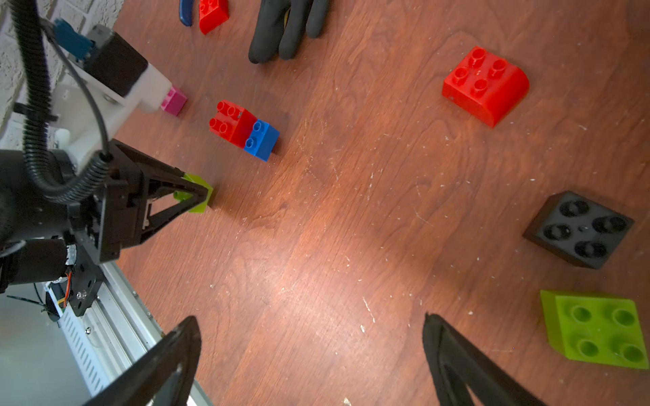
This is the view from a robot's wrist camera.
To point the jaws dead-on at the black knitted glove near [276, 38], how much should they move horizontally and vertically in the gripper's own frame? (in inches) To center the black knitted glove near [276, 38] on the tool axis, the gripper moves 1.7 inches to the left and 4.9 inches up.
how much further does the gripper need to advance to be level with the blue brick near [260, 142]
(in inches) It's 5.9 inches.
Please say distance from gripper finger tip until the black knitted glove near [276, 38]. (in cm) Around 27.1 centimeters to the black knitted glove near [276, 38].
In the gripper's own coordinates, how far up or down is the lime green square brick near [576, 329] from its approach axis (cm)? The up/down move of the end effector in its own frame that lines it up with the lime green square brick near [576, 329] is 2.9 centimeters down.
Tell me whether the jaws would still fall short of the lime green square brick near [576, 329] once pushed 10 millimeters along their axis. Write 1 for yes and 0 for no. 1
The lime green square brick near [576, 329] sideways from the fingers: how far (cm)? It comes to 14.5 centimeters to the right.
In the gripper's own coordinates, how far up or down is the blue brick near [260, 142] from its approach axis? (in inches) For the arm to point straight at the blue brick near [260, 142], its up/down shift in the gripper's frame is 1.4 inches up.
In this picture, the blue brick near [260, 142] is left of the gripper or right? Left!
